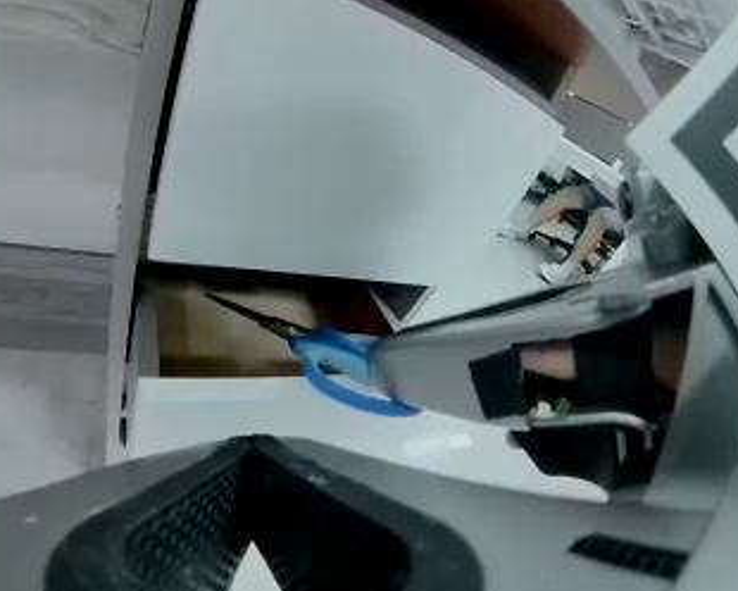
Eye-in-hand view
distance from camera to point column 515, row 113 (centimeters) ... 17
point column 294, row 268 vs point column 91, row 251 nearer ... point column 294, row 268
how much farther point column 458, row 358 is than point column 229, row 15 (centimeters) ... 4
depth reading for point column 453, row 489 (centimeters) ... 8
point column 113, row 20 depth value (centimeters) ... 8
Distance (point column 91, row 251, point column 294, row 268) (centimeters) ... 35
